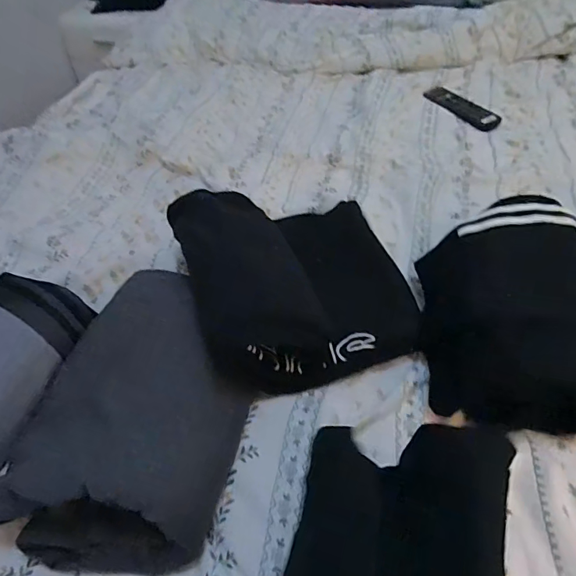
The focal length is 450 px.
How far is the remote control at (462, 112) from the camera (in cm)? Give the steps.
Edge pixels: (426, 91), (497, 127)
True span across the view ≈ 14.9 cm
Apparent span = sqrt((497 - 426)^2 + (127 - 91)^2) = 80 px
Depth = focal length * true span / apparent span = 450 * 14.9 / 80 = 83.8 cm
